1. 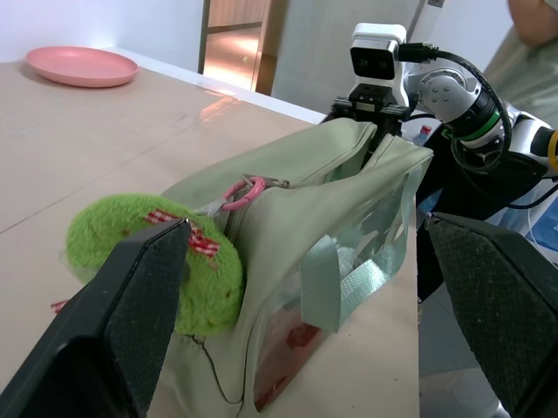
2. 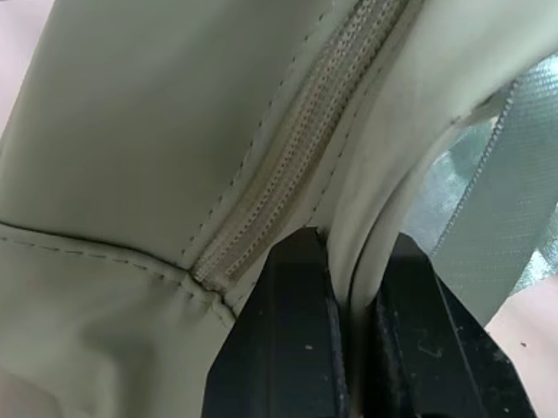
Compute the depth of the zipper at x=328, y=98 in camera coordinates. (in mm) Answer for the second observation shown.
The camera sees the zipper at x=328, y=98 at a depth of 91 millimeters.
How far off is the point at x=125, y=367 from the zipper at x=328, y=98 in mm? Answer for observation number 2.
A straight line from the zipper at x=328, y=98 to the point at x=125, y=367 would be 73 millimeters long.
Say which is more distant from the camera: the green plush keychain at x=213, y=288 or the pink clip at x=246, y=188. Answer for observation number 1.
Out of the green plush keychain at x=213, y=288 and the pink clip at x=246, y=188, the one further from the camera is the pink clip.
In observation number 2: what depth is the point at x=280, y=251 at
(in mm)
The scene depth at the point at x=280, y=251 is 80 millimeters.
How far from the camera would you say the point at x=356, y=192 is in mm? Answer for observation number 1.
Looking through the camera, the point at x=356, y=192 is about 183 millimeters away.
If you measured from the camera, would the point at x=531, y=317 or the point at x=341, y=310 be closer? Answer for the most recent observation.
Between the point at x=531, y=317 and the point at x=341, y=310, the lens is nearest to the point at x=341, y=310.
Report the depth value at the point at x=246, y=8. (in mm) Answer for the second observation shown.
The point at x=246, y=8 lies at roughly 90 millimeters from the camera.
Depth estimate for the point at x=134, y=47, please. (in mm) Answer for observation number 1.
From the look of it, the point at x=134, y=47 is 897 millimeters from the camera.
